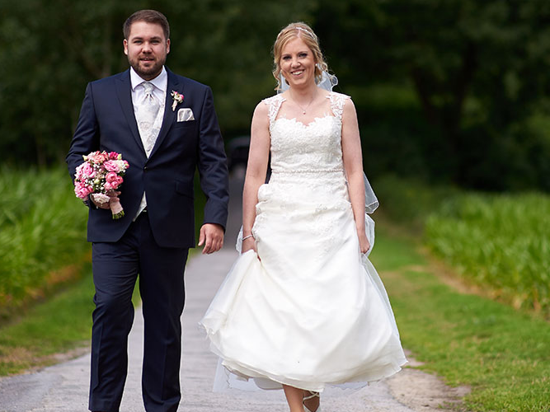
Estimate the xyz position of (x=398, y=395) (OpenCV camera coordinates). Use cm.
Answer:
(95, 146, 780)

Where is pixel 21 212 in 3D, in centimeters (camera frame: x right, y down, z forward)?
(-402, 10, 1621)

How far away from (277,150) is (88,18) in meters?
20.8

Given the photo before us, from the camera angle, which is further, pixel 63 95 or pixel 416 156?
pixel 416 156

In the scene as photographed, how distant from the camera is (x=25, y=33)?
25.8m

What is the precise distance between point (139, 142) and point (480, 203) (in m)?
17.3

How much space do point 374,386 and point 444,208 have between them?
59.0 feet

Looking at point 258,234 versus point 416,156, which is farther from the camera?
point 416,156

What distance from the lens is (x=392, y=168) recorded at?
129 feet

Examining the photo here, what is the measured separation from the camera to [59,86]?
27088 mm

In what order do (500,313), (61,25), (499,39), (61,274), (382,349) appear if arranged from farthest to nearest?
(499,39), (61,25), (61,274), (500,313), (382,349)

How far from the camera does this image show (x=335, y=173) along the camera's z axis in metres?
5.95

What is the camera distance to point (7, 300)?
39.0ft

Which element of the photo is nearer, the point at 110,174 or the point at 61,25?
the point at 110,174

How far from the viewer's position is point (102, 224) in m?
5.73

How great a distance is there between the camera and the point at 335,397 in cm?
759

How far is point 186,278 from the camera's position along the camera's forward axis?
51.3 feet

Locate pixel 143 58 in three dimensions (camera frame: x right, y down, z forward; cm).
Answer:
(-75, -85, 580)

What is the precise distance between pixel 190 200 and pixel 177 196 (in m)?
0.13

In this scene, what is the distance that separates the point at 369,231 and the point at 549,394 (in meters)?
2.10

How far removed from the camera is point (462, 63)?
135 ft

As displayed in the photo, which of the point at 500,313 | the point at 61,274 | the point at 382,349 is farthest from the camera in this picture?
the point at 61,274

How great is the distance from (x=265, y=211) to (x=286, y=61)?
2.97 feet
